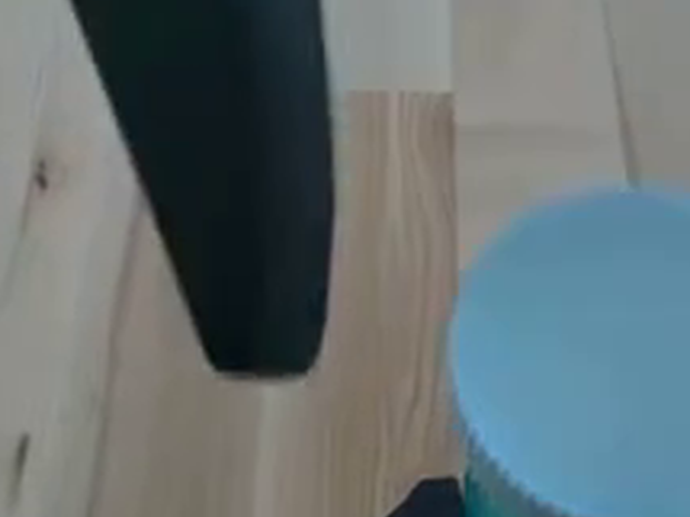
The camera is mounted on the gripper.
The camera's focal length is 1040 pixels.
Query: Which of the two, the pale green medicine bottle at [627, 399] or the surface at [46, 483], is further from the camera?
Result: the surface at [46, 483]
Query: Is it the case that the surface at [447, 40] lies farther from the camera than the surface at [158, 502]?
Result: yes
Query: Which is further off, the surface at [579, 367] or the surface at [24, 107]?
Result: the surface at [24, 107]
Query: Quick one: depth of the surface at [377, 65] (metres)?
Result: 0.288 m
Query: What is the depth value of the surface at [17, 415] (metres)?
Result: 0.234 m
